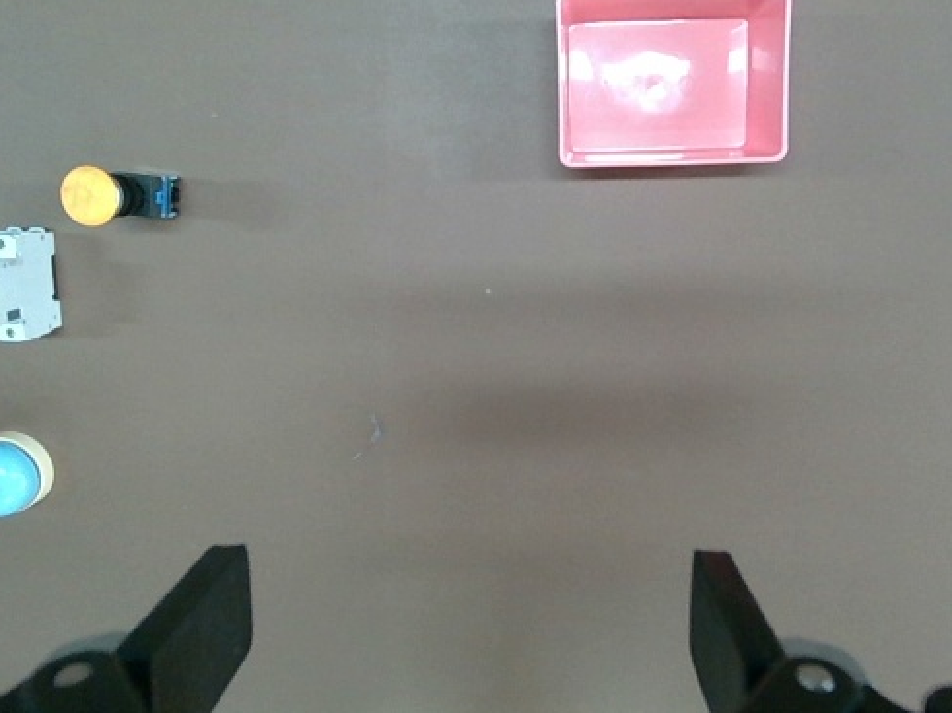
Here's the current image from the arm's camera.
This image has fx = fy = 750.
How far must the fingertips go to be at the pink bin at pixel (673,76)?
A) 78.4 centimetres
B) 44.0 centimetres
Answer: B) 44.0 centimetres
